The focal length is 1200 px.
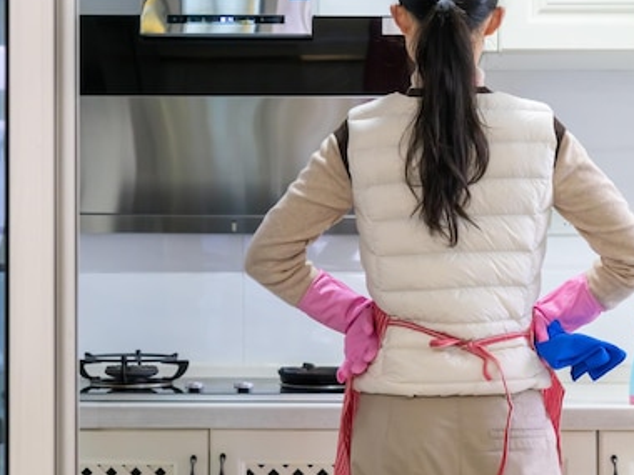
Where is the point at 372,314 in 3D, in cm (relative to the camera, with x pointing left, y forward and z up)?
(-8, 178, -11)

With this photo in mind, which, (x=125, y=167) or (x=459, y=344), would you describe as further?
(x=125, y=167)

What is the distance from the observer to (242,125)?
9.62 feet

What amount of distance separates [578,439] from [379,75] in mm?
955

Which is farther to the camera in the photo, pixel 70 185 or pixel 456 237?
pixel 456 237

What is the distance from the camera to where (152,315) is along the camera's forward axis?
3.11 meters

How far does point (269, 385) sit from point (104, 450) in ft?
1.51

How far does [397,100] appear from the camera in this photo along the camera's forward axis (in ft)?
5.66

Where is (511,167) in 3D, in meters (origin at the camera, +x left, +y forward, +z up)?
(-0.27, 1.68, 0.10)

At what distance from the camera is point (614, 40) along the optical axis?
2.74 metres

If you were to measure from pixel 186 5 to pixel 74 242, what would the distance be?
1.54 metres

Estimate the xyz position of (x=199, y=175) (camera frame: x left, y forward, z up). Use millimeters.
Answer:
(289, 2966, 152)

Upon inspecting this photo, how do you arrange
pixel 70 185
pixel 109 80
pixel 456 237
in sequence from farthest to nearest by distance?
pixel 109 80 > pixel 456 237 > pixel 70 185

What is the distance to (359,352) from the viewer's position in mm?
1735

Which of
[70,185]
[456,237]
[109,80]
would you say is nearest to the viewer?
[70,185]

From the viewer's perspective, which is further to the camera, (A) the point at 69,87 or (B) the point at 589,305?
(B) the point at 589,305

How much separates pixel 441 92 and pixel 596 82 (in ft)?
4.98

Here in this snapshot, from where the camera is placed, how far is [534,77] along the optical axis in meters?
3.08

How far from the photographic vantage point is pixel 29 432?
133 centimetres

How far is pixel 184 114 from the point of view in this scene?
2.93 metres

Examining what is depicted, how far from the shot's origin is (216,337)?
310 centimetres

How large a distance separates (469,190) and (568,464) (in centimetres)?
108

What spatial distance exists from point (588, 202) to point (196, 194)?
1.40 m
